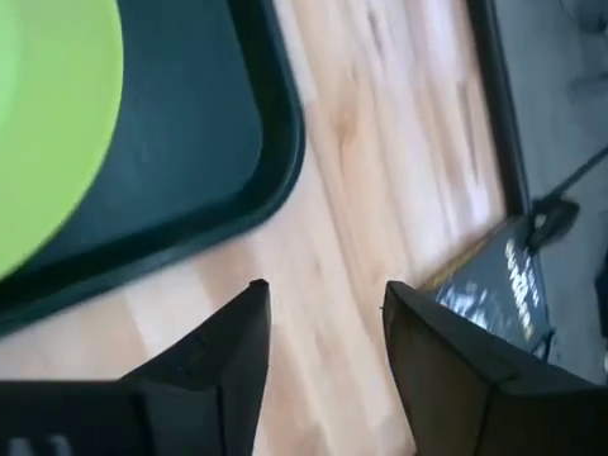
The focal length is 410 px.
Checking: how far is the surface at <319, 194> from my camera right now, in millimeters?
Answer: roughly 301mm
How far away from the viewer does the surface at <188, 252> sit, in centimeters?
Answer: roughly 21.8cm
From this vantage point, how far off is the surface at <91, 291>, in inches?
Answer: roughly 7.5in
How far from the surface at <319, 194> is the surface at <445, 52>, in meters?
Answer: roughly 0.208m
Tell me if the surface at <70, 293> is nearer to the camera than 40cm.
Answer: yes
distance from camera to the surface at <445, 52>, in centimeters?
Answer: roughly 39.2cm
